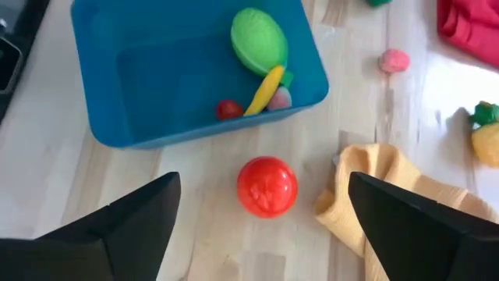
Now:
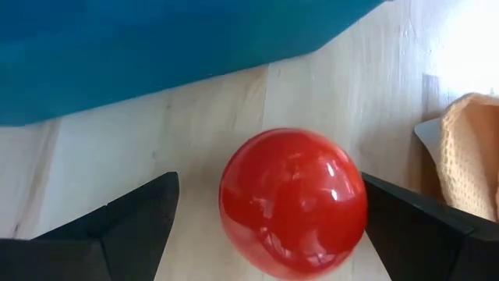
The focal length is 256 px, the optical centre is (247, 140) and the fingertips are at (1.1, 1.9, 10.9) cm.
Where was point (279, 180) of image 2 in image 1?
[261, 180]
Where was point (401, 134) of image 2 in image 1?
[326, 159]
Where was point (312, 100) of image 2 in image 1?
[282, 141]
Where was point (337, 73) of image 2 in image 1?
[296, 129]
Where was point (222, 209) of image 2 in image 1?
[238, 190]
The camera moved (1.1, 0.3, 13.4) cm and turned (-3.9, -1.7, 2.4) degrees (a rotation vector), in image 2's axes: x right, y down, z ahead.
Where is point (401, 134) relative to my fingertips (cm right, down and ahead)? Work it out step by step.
Match in image 1: (326, 159)
Lens distortion: small
Without the rotation = (326, 159) rotated by (3.9, 1.7, -2.4) degrees = (335, 138)
Shift in x = 335 - 401 = -66 px
Pixels from centre = 335 - 247 = 88 px
Depth = (focal length * move right - pixels from centre * move ahead) / shift = (256 * 1.1 - 88 * 13.4) / (-66) = (281.6 - 1179.2) / (-66) = -897.6 / (-66) = 13.6 cm
Right of the camera = (x - centre x) * depth / focal length = (401 - 247) * 13.6 / 256 = 8.2 cm
Down from the camera = (y - centre y) * depth / focal length = (134 - 140) * 13.6 / 256 = -0.3 cm
From the fingertips = (right, down, depth) - fingertips = (8.2, -0.3, 13.6) - (1.1, 1.9, 10.9) = (7.1, -2.2, 2.7) cm
Between the fingers? no
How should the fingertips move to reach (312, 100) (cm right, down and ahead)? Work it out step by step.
Match in image 1: (282, 141)
Lens distortion: small
Without the rotation = (282, 141) rotated by (3.9, 1.7, -2.4) degrees = (290, 122)
Shift in x = 290 - 312 = -22 px
Pixels from centre = 290 - 247 = 43 px
Depth = (focal length * move right - pixels from centre * move ahead) / shift = (256 * 1.1 - 43 * 13.4) / (-22) = (281.6 - 576.2) / (-22) = -294.6 / (-22) = 13.4 cm
Right of the camera = (x - centre x) * depth / focal length = (312 - 247) * 13.4 / 256 = 3.4 cm
Down from the camera = (y - centre y) * depth / focal length = (100 - 140) * 13.4 / 256 = -2.1 cm
From the fingertips = (right, down, depth) - fingertips = (3.4, -2.1, 13.4) - (1.1, 1.9, 10.9) = (2.3, -4.0, 2.5) cm
Between the fingers? no
